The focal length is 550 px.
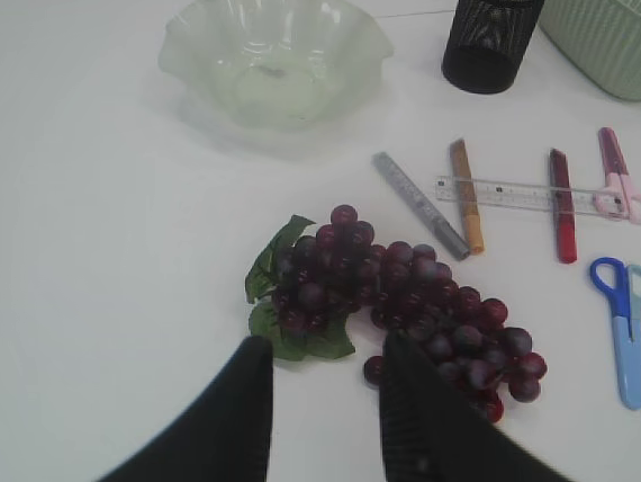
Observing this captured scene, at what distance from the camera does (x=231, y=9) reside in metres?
0.560

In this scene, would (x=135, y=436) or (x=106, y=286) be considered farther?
(x=106, y=286)

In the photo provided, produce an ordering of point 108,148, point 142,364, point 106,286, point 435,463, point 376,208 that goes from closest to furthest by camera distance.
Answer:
point 435,463 → point 142,364 → point 106,286 → point 376,208 → point 108,148

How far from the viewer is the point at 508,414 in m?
0.366

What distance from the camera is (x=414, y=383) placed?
3.75 inches

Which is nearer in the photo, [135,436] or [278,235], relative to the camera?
[135,436]

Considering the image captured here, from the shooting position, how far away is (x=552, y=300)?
0.422 meters

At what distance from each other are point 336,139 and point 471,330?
0.797ft

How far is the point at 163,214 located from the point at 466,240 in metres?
0.251

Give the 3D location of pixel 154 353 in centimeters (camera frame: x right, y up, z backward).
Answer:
(-11.4, -7.7, -38.2)

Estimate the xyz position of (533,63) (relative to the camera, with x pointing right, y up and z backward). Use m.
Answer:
(0.237, 0.197, -0.617)

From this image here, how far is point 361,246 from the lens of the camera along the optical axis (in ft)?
1.188

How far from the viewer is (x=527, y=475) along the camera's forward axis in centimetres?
7.0

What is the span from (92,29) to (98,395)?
1.467 ft

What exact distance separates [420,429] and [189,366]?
12.44 inches

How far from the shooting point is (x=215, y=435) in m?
0.080

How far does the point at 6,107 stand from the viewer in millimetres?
540

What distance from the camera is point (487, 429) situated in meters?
0.082

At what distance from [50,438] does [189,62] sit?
1.165ft

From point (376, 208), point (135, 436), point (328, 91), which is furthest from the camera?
point (328, 91)

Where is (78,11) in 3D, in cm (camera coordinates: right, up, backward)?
(-28.6, 27.0, -65.0)

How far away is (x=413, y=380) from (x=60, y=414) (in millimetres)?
326
